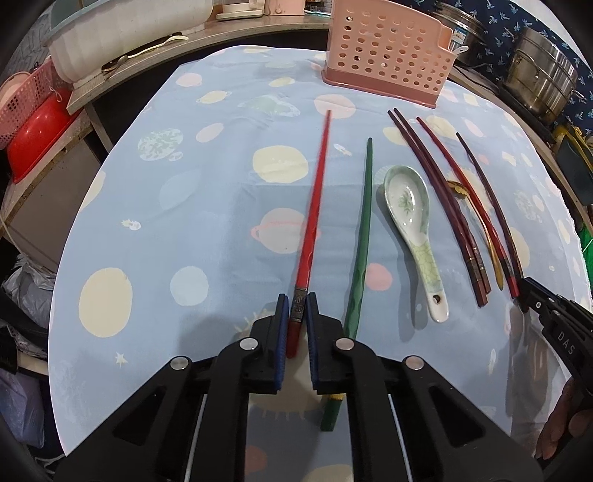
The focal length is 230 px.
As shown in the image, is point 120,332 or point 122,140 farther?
point 122,140

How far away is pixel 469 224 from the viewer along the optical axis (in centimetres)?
16.5

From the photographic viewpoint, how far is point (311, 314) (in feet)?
0.33

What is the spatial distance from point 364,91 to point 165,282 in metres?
0.32

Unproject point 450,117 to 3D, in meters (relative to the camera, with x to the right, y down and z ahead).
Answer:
(0.239, -0.192, 0.256)

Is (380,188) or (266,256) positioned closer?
(266,256)

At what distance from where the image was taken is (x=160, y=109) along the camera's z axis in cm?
21.9

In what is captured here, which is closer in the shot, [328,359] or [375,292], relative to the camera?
[328,359]

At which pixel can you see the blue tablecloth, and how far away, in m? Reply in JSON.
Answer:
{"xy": [185, 208], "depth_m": 0.155}

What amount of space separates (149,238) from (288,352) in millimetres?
124

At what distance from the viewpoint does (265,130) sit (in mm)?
199

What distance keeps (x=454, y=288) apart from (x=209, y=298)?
0.17 meters

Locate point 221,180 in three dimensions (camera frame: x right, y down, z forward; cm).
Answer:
(-5.9, -4.8, 16.8)

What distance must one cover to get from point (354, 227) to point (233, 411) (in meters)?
0.14

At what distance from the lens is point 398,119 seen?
23.2cm

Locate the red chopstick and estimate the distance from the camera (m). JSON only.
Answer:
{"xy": [315, 208], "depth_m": 0.162}

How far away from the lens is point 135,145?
0.18m

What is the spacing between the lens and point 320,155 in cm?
18.8

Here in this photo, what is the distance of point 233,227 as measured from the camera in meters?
0.15
